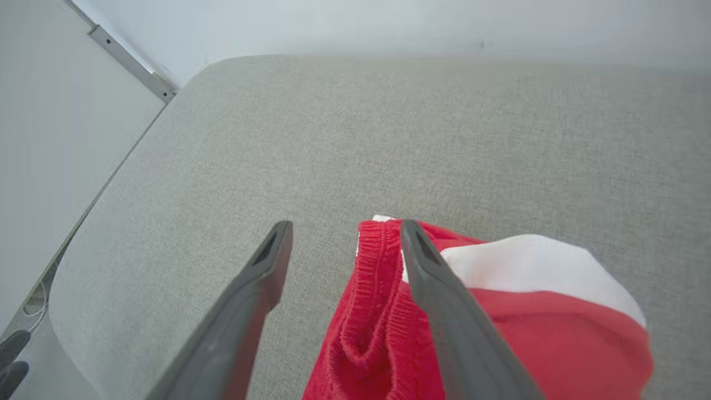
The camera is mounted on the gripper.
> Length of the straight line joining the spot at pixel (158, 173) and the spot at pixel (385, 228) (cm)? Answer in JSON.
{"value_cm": 32.5}
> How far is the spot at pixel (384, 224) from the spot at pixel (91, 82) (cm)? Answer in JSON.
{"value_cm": 95.0}
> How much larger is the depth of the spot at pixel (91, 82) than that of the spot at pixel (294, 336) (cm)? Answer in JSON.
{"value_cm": 49.8}
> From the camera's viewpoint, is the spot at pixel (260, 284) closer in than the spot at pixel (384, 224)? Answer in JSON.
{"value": true}
